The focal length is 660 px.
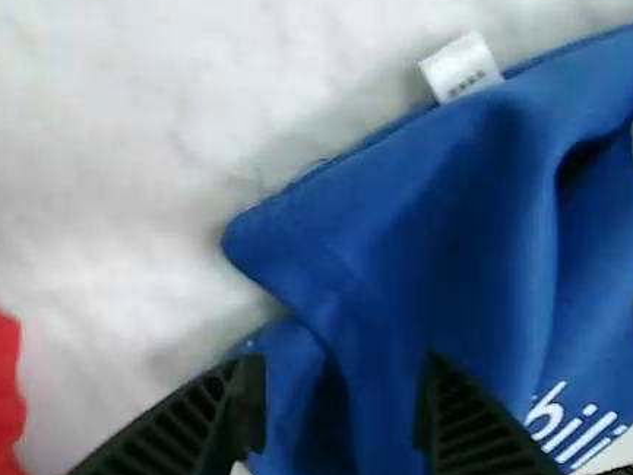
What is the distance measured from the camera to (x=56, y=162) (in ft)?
0.479

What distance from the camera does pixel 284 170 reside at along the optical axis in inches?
6.19

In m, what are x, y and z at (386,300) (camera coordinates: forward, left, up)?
(0.164, -0.017, -0.016)

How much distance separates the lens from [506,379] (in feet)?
0.474

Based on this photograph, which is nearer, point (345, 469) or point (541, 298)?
point (541, 298)

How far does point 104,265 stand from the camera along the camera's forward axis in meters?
0.162

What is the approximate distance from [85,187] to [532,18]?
106mm

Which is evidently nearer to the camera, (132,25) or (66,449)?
(132,25)

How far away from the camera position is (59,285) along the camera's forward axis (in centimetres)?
16.3

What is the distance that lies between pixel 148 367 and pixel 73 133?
2.81 inches

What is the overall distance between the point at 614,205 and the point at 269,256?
78 mm

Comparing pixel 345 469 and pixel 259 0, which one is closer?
pixel 259 0

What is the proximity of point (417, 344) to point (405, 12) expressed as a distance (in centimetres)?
7.6

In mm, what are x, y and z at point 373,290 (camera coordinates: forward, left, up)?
(163, -14, -13)

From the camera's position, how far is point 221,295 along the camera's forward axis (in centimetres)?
17.4

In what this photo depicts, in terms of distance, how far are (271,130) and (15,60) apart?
5.4 centimetres

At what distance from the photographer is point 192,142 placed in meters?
0.149

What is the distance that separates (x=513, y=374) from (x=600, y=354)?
28 millimetres

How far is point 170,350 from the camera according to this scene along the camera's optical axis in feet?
0.594

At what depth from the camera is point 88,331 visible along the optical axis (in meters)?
0.172

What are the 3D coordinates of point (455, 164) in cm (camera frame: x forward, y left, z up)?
(14.7, -3.0, 1.6)
